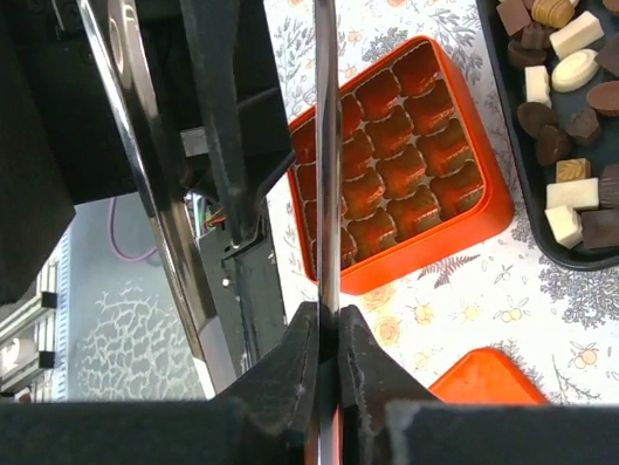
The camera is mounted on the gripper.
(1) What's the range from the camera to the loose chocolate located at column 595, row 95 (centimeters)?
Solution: 37.4 cm.
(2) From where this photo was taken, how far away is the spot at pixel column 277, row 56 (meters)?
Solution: 0.670 m.
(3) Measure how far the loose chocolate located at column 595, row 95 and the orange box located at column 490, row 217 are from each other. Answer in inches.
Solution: 4.7 in.
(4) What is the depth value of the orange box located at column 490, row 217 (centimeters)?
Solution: 38.6 cm.
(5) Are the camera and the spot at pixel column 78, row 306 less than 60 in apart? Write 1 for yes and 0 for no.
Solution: 1
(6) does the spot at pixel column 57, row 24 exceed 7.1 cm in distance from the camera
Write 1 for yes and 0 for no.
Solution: 1
